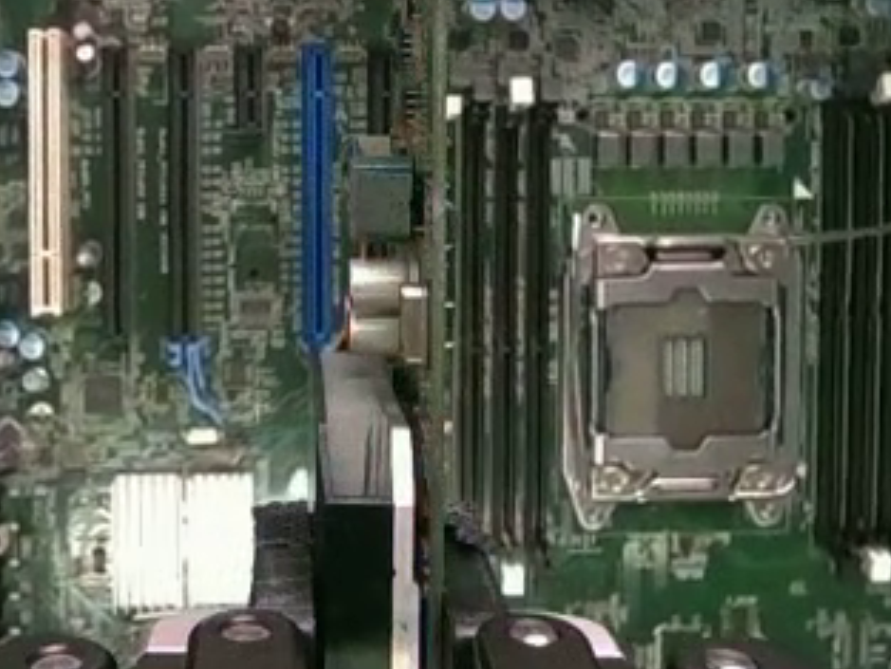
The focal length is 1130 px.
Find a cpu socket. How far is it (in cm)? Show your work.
Position in the image: (681, 345)
Edges: (681, 234), (681, 499)
Size in pixels = 499 − 234 = 265 px
Physical size ≈ 8.3 cm
Distance from the camera = focal length × physical size / size in pixels = 1130 × 8.3 / 265 = 35.4 cm
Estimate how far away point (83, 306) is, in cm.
34.5
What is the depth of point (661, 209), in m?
0.350
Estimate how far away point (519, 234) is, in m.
0.349
